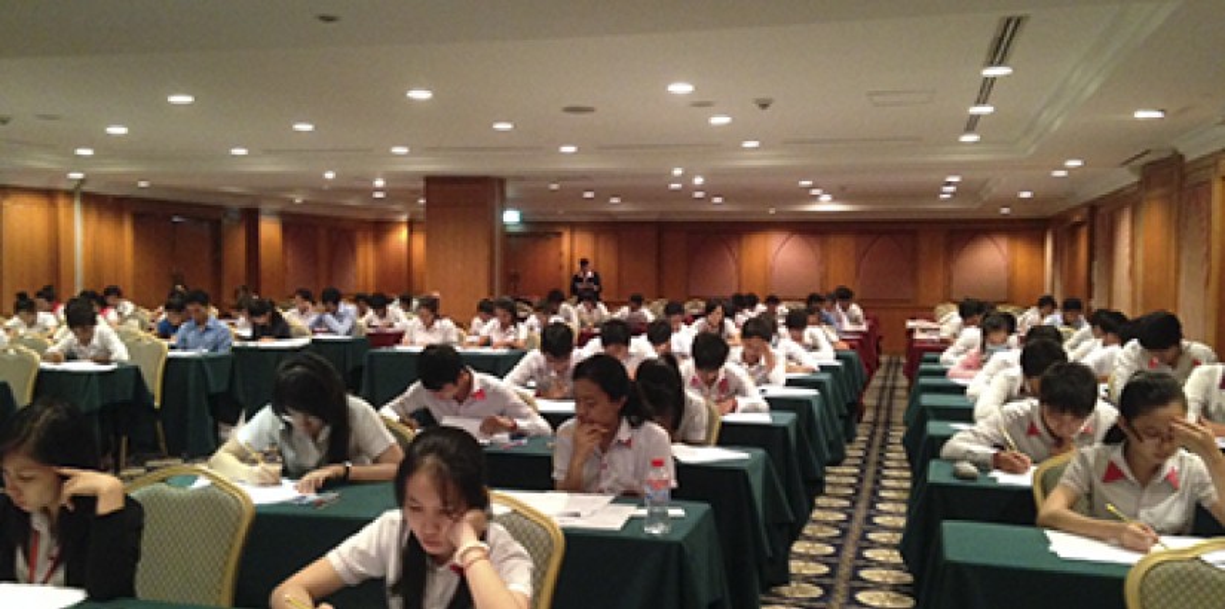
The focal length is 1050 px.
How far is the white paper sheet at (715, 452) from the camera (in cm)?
461.3
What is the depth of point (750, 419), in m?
5.738
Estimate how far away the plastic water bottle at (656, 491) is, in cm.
350.8
